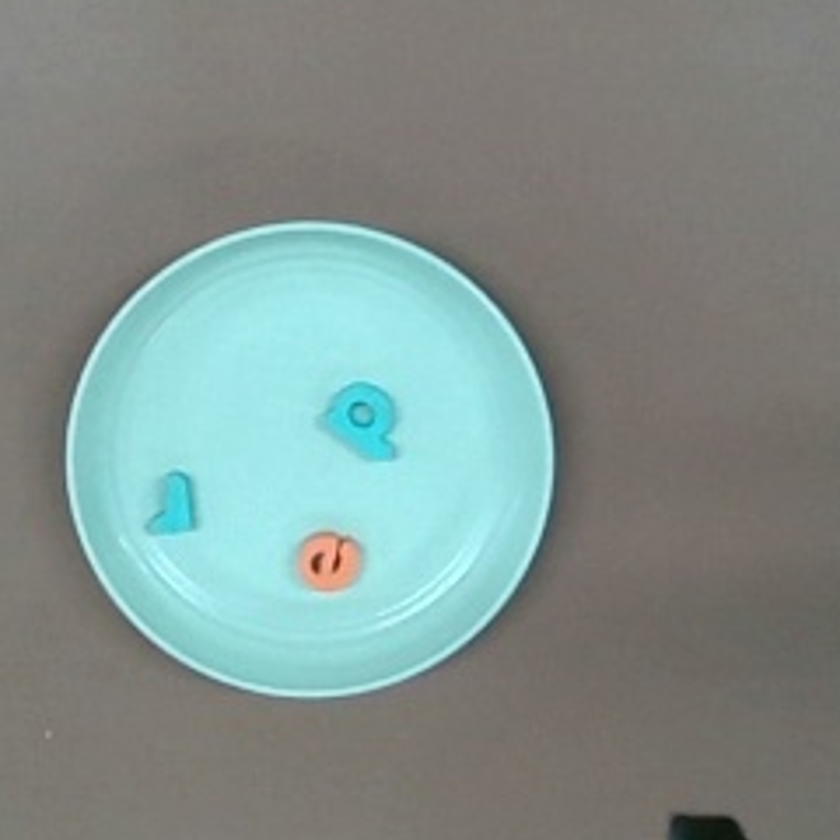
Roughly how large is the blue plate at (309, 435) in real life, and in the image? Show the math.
True size ~ 19.7 cm
Edge pixels: (68, 460), (551, 460)
Apparent size = 551 - 68 = 483 px
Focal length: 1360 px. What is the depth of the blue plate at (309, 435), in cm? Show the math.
Depth = focal length * true size / apparent size = 1360 * 19.7 / 483 = 55.5 cm
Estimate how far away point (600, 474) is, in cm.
57.7
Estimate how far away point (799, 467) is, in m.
0.576
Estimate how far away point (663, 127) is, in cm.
55.6
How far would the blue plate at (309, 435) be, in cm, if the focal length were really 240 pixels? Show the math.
Depth = focal length * true size / apparent size = 240 * 19.7 / 483 = 9.8 cm
